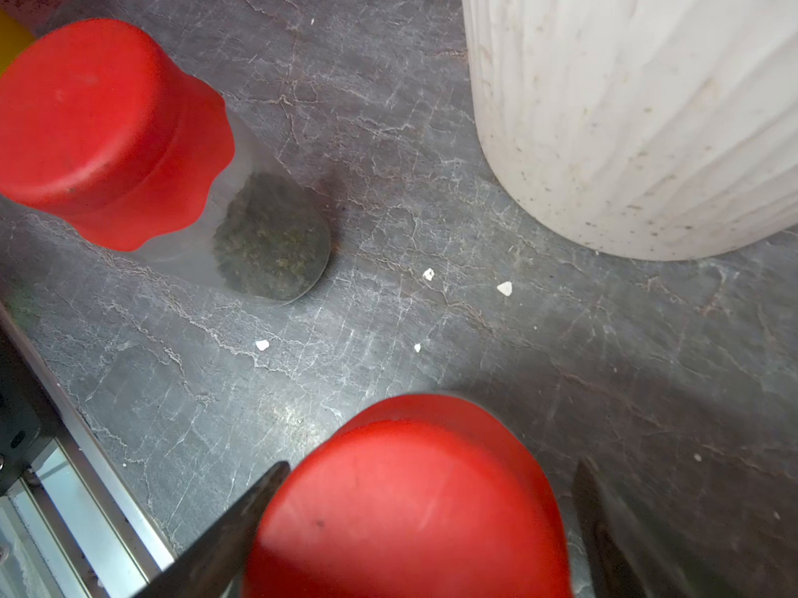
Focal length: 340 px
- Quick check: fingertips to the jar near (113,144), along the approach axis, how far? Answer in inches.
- The jar near (113,144) is 1.7 inches ahead.
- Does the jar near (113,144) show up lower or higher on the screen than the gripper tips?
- The jar near (113,144) is higher in the camera image.
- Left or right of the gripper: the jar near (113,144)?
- Going by the photo, left.
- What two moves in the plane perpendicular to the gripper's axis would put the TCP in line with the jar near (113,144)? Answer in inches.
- Move 3.7 inches left and 3.2 inches up.
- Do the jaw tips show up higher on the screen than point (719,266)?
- No.
